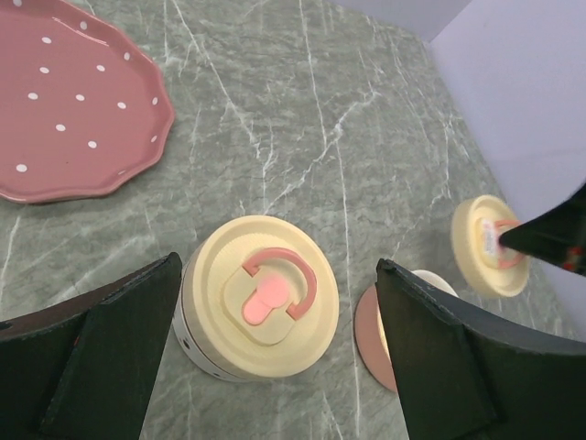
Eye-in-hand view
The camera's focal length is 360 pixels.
The estimated depth of point [152, 39] from the camera is 37.3 centimetres.
The 3D distance between point [366, 19] and point [340, 102] comes to 27.2 centimetres.
From the viewpoint of this photo, point [366, 19] is 66.5 centimetres away.
Point [169, 163] sits 32.4 centimetres from the camera.
In the real scene, point [88, 319] and point [152, 39] are separated by 37.4 centimetres, point to point.
